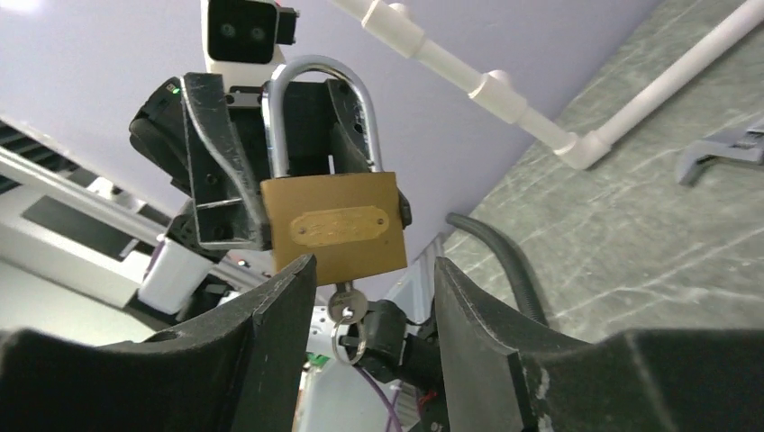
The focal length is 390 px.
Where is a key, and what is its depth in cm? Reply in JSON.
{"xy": [349, 303], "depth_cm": 18.8}
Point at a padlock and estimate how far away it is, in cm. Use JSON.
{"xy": [332, 211], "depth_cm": 17.7}
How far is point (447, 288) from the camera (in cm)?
11.0
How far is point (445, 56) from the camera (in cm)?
43.4
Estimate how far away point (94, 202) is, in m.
0.724
